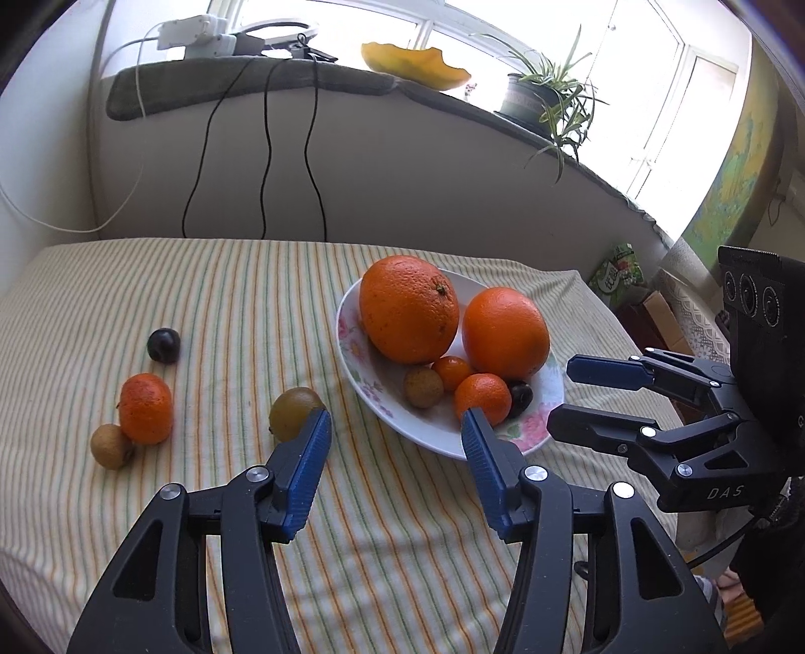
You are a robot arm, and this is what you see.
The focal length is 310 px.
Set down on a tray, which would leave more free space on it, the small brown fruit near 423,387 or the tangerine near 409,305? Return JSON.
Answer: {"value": "the small brown fruit"}
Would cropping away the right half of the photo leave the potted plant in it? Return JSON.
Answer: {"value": "no"}
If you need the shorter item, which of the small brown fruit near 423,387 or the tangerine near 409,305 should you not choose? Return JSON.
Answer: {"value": "the tangerine"}
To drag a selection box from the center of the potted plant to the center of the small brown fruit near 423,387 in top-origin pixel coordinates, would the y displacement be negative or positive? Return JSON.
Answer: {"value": "positive"}
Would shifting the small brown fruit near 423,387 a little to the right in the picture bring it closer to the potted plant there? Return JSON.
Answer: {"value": "yes"}
